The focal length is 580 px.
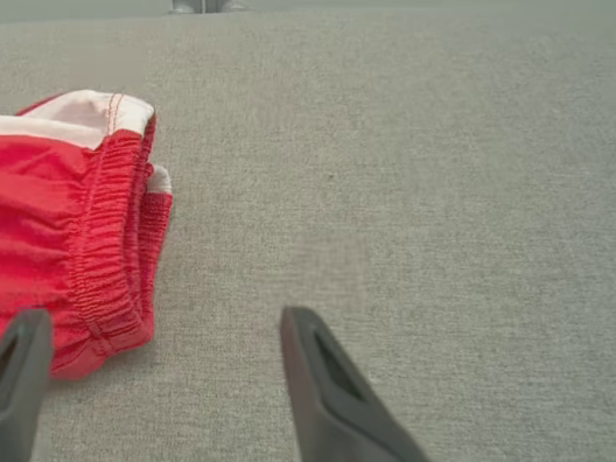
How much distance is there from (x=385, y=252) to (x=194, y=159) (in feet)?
0.352

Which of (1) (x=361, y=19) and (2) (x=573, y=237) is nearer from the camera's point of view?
(2) (x=573, y=237)

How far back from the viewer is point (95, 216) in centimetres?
20.2

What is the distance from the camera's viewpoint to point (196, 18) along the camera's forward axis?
16.85 inches

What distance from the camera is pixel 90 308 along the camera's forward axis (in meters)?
0.187

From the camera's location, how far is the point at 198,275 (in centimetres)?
25.2

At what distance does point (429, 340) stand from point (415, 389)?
23 millimetres

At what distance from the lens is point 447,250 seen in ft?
0.921

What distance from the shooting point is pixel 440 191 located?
0.306 meters

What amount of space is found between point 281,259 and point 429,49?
20.5cm

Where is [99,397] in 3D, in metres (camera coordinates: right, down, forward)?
(-0.078, 0.065, 0.209)

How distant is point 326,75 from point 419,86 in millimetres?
53

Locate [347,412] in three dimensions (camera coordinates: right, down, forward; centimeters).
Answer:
(0.6, 2.6, 8.5)

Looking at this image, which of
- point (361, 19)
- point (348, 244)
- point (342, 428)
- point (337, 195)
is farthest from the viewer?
point (361, 19)

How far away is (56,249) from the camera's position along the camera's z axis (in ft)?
0.644

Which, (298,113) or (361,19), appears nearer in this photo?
(298,113)

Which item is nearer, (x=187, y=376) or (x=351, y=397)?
(x=351, y=397)

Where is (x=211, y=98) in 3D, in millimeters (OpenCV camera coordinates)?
(-56, -78, 345)

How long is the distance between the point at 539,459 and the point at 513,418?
16 mm

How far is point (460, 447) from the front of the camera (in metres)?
0.221

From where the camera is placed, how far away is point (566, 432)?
0.759 feet

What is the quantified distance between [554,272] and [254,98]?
0.177m

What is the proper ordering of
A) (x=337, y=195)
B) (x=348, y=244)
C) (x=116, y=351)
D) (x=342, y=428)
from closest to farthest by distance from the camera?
(x=342, y=428), (x=116, y=351), (x=348, y=244), (x=337, y=195)
